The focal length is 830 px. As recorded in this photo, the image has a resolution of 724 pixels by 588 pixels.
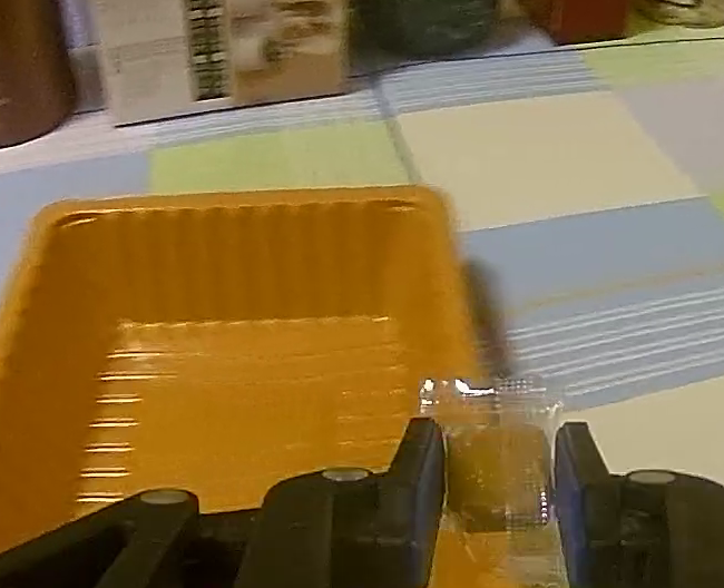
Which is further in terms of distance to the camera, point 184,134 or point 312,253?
point 184,134

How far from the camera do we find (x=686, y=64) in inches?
25.13

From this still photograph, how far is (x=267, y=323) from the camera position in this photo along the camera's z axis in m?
0.442

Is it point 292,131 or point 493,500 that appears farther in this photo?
point 292,131

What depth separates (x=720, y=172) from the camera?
1.707ft

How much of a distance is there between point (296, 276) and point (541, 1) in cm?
38.5

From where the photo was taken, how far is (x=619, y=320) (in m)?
0.428

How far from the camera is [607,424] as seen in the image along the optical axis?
0.376 m

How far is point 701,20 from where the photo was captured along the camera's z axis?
2.238 ft

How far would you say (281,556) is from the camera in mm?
85

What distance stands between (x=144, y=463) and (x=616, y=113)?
16.35 inches

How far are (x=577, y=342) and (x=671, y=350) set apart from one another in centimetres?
4.9

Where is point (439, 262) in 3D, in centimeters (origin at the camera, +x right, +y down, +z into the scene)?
(3.5, -1.4, 37.7)

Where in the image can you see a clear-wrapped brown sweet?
[497, 480]

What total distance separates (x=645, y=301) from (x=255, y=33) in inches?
13.14

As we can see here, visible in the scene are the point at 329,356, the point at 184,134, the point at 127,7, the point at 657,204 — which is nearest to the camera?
the point at 329,356

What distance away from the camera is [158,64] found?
0.578m

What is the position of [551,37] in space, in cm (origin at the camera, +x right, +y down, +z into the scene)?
(15.9, -21.9, 67.3)
